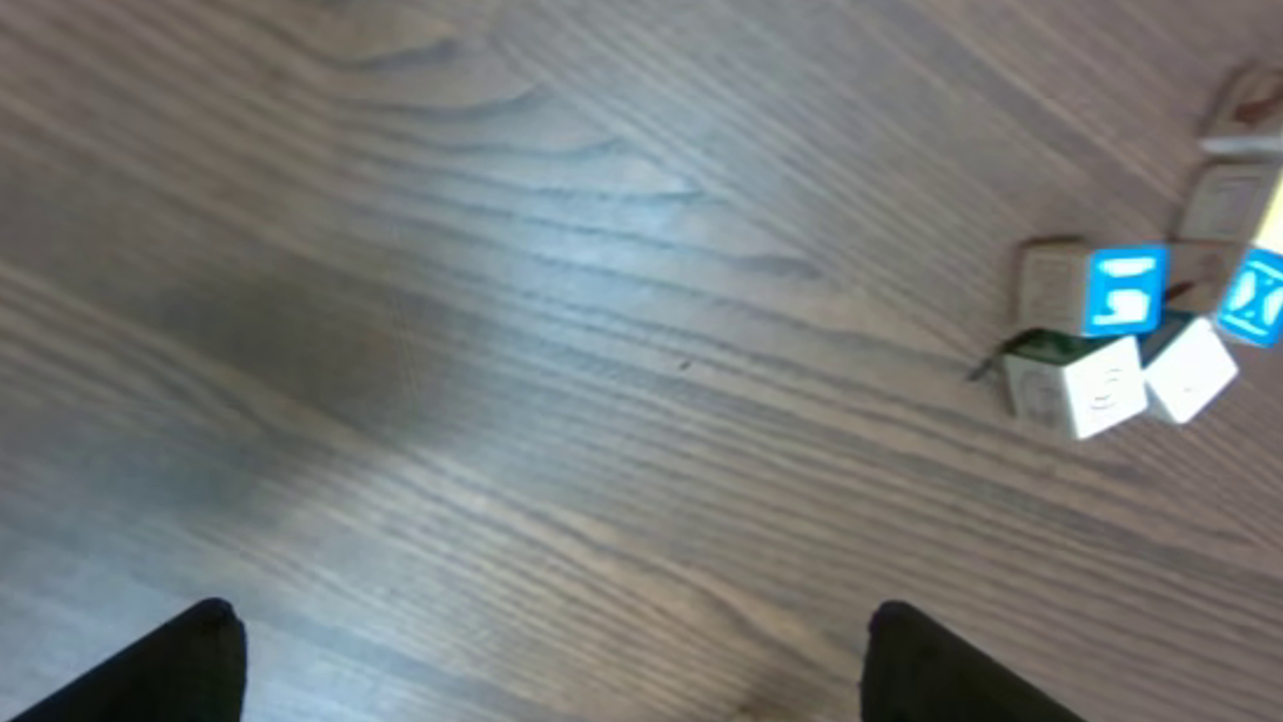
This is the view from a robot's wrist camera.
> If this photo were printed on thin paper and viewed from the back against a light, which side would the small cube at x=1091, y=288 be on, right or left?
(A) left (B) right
(A)
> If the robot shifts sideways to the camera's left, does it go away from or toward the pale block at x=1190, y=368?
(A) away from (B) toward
(A)
